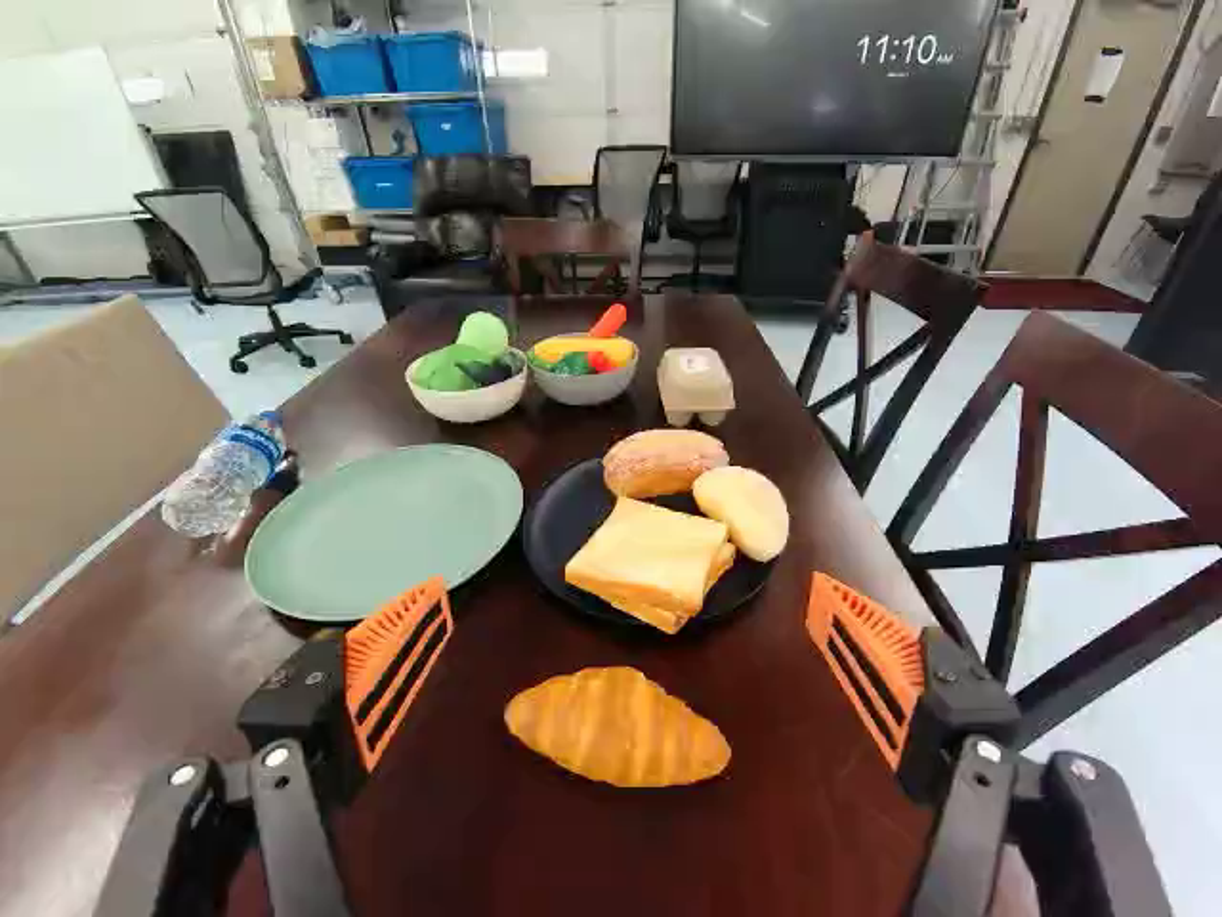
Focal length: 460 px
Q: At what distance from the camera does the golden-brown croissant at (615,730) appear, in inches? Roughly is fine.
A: 11
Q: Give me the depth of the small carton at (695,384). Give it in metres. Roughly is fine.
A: 0.60
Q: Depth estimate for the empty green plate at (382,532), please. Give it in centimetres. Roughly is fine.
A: 45
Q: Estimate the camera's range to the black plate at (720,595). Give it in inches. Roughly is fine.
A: 15
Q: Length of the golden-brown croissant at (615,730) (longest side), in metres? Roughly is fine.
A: 0.13
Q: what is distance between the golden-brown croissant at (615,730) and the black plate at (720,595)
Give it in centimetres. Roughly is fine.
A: 15
